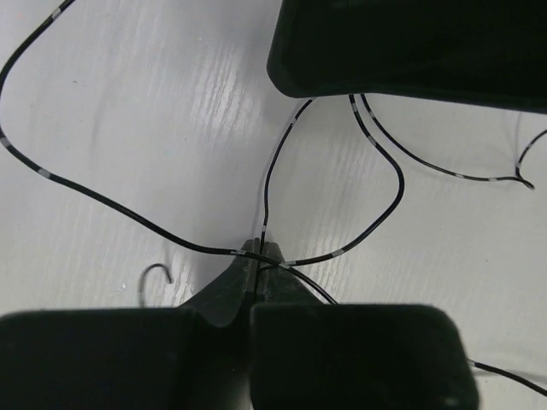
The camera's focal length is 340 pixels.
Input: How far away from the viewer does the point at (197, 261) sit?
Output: 0.147 m.
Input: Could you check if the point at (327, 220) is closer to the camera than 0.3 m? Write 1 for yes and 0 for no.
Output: 1
